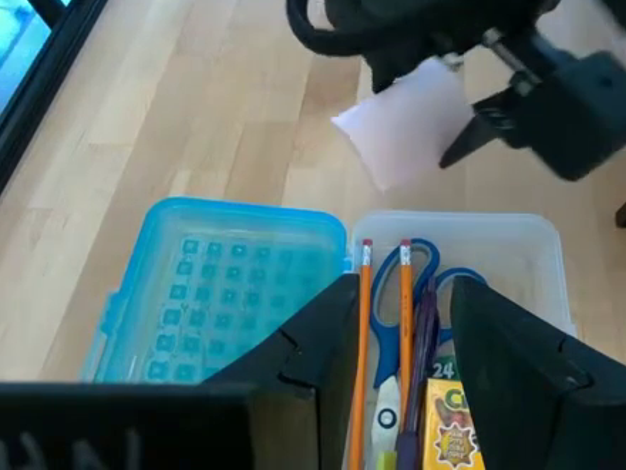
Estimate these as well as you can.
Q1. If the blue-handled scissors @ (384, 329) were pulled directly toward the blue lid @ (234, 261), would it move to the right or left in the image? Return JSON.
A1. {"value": "left"}

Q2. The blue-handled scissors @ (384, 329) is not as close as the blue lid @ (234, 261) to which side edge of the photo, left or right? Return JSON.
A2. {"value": "left"}

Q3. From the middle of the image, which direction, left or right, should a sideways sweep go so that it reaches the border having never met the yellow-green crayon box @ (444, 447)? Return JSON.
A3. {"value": "left"}

